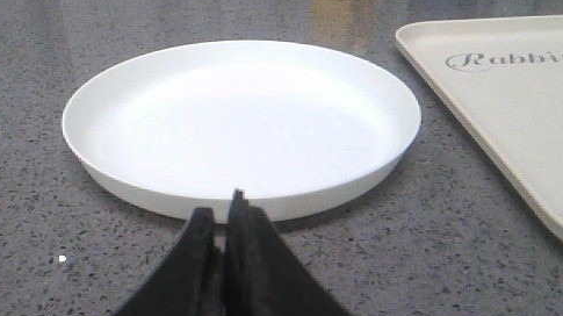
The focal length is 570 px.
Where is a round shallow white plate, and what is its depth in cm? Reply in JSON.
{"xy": [295, 126], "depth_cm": 31.5}
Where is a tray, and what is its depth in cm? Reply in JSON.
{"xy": [517, 79], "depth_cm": 35.4}
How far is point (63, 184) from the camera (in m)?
0.273
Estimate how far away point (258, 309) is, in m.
0.079
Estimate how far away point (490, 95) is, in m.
0.336
